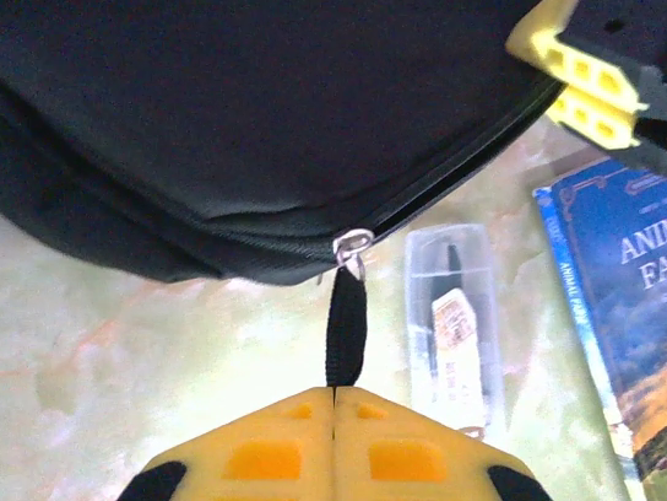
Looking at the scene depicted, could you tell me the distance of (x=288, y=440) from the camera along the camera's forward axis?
0.236 feet

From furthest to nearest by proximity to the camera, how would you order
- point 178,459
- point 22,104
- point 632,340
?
point 632,340 → point 22,104 → point 178,459

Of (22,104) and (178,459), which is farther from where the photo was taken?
(22,104)

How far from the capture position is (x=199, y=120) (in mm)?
174

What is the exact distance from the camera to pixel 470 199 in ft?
0.82

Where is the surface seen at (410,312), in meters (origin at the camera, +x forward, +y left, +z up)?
(0.229, -0.036, -0.029)

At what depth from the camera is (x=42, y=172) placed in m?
0.18

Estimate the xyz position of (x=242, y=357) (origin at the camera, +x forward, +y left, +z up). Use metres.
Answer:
(0.212, 0.040, -0.047)

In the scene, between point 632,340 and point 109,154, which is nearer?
point 109,154

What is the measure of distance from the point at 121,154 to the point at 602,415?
0.930 ft

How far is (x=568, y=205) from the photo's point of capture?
9.99 inches

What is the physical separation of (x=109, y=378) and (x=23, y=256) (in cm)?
5.9

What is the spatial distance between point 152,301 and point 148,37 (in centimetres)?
10.3

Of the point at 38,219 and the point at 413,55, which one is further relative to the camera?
the point at 413,55

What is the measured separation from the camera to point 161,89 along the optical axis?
170mm

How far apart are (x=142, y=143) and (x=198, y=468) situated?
0.438 feet

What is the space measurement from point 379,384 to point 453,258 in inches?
2.76

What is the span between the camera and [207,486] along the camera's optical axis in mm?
60

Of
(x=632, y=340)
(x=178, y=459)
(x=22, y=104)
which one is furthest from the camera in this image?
(x=632, y=340)

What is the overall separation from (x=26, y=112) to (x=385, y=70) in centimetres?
13.9

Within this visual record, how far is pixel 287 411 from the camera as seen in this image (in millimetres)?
81

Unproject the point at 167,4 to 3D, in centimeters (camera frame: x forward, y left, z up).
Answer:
(17.1, 6.1, 9.0)

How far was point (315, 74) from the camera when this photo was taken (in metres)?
0.19
